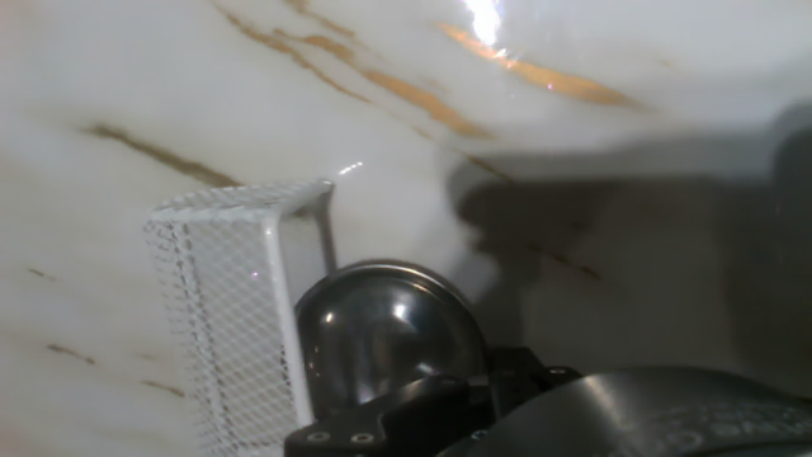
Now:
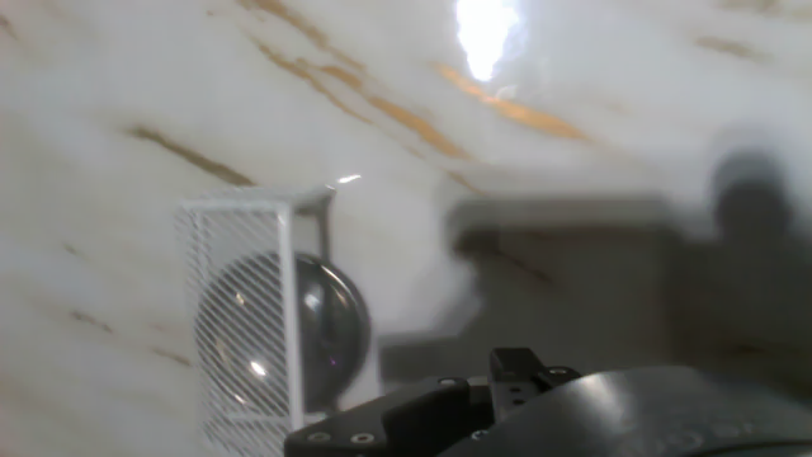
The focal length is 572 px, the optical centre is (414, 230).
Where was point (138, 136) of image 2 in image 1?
[100, 135]
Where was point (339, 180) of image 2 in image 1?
[336, 172]
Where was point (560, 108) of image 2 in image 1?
[594, 66]
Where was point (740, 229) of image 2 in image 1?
out of view
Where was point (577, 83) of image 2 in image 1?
[614, 33]
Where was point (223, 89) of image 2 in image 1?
[190, 74]
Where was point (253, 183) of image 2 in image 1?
[236, 183]
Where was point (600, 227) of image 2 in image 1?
[650, 206]
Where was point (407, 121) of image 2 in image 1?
[411, 96]
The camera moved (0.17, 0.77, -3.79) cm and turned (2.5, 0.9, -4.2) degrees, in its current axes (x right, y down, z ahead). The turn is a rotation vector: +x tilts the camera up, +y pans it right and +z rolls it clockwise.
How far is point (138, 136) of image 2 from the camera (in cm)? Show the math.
In image 1: (100, 135)
Lens distortion: small
With the camera's turn undone = (100, 135) rotated by (-2.5, -0.9, 4.2) degrees = (97, 137)
Shift in x = 97 - 138 = -41 px
Pixels from centre = 97 - 414 = -317 px
Depth = (focal length * move right - pixels from centre * move ahead) / shift = (572 * 0.17 - (-317) * (-3.79)) / (-41) = (97.24 - 1201.43) / (-41) = -1104.19 / (-41) = 26.9 cm
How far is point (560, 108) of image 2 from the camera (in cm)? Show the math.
In image 1: (594, 66)
Lens distortion: small
With the camera's turn undone = (594, 66) rotated by (-2.5, -0.9, 4.2) degrees = (593, 106)
Shift in x = 593 - 560 = 33 px
Pixels from centre = 593 - 414 = 179 px
Depth = (focal length * move right - pixels from centre * move ahead) / shift = (572 * 0.17 - 179 * (-3.79)) / 33 = (97.24 - (-678.41)) / 33 = 775.65 / 33 = 23.5 cm
